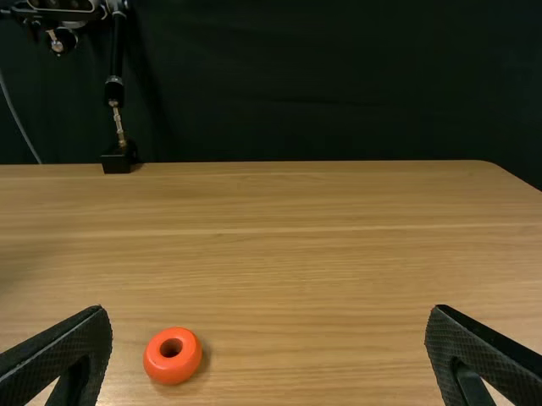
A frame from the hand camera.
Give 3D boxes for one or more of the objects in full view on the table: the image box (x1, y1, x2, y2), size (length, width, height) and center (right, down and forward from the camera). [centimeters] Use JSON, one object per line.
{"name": "red ring", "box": [143, 327, 202, 385], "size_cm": [4.0, 3.8, 2.1], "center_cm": [-7.4, 12.1, 25.0]}

